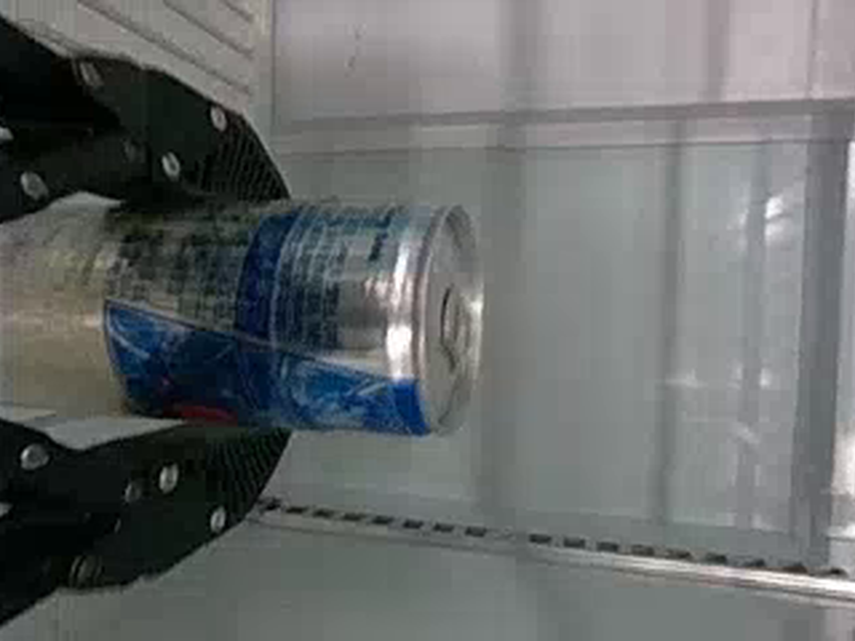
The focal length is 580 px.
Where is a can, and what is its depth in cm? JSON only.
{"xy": [281, 313], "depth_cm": 11.5}
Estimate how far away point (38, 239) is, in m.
0.136
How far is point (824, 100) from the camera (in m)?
0.239
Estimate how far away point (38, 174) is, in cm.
10.2
